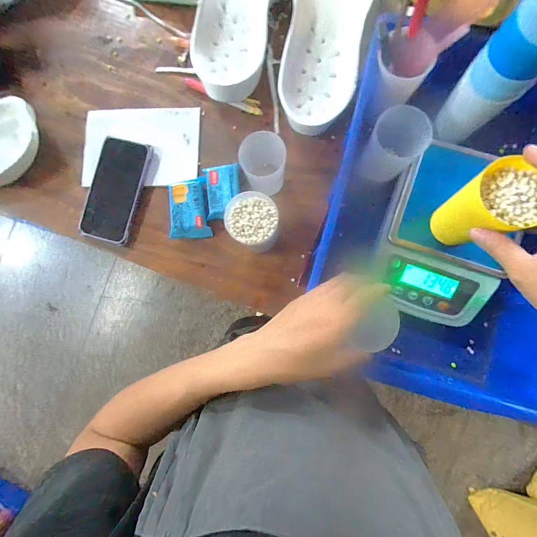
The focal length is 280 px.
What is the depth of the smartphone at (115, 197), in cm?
44.3
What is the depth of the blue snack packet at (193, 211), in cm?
42.4
